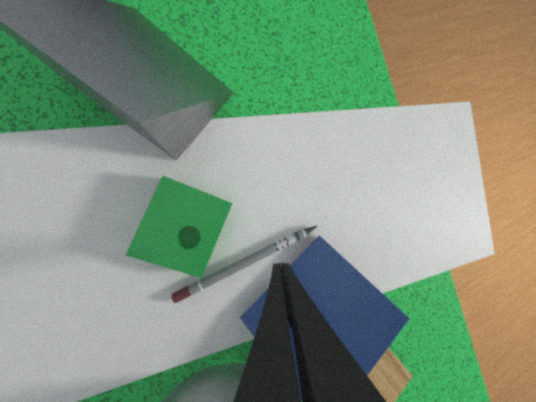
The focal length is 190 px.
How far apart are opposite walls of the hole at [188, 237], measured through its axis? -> About 17 millimetres
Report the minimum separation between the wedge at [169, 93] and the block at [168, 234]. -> About 17 millimetres
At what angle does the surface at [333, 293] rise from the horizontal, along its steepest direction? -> About 27 degrees
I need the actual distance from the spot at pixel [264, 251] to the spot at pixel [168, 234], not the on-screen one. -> About 80 millimetres
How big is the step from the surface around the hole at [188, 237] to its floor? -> About 9 millimetres
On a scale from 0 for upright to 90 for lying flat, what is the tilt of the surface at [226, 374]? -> About 7 degrees
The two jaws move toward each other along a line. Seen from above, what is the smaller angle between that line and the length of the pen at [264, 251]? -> About 22 degrees
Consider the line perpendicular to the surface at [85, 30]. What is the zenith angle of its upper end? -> About 43 degrees
